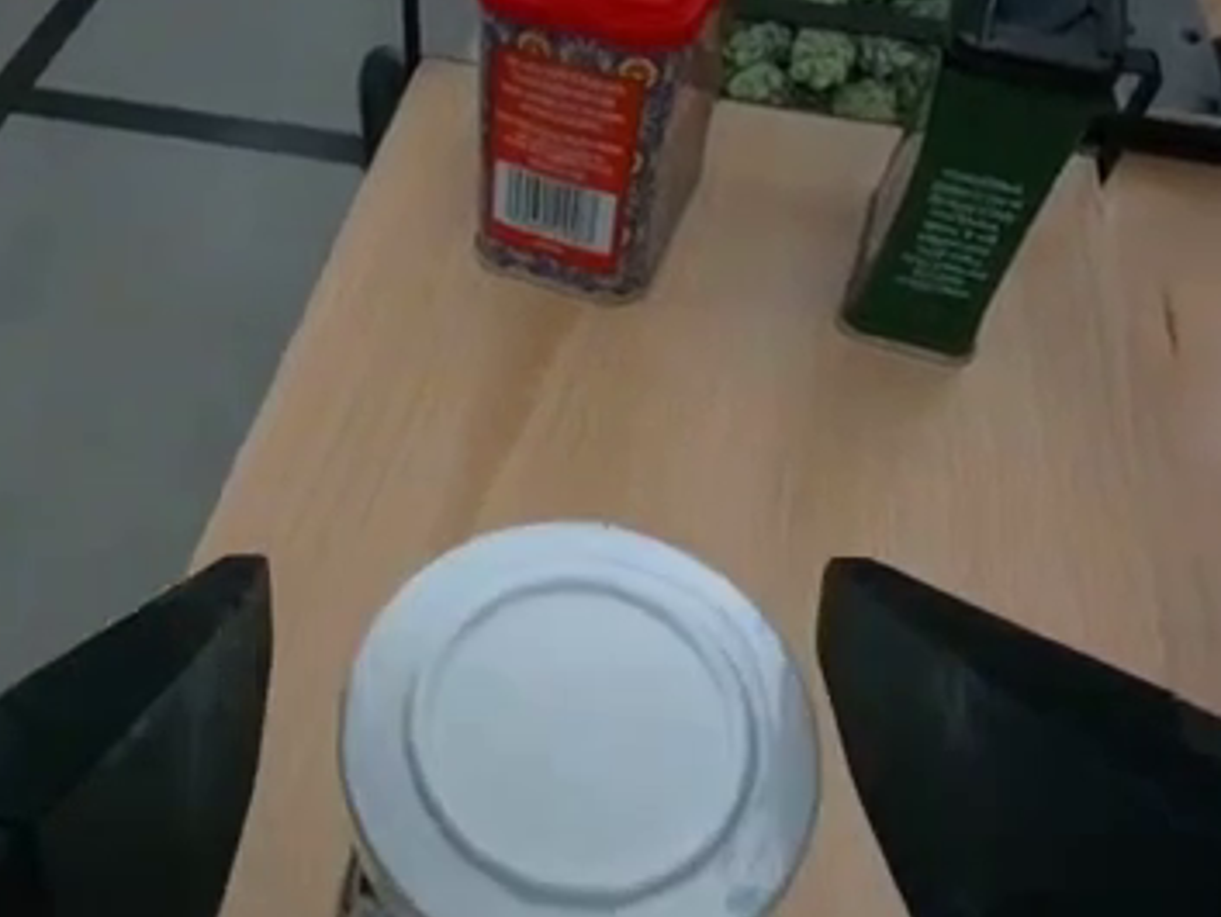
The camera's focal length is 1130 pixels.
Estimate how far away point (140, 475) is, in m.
1.310
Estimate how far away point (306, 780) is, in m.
0.209
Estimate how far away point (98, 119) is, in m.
1.728
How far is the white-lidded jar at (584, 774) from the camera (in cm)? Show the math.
Physical size ≈ 4.2 cm
Endpoints: (339, 769), (816, 779)
Size in pixels = √((816 - 339)² + (779 - 769)²) = 477 px
Depth = focal length · physical size / size in pixels = 1130 · 4.2 / 477 = 9.9 cm
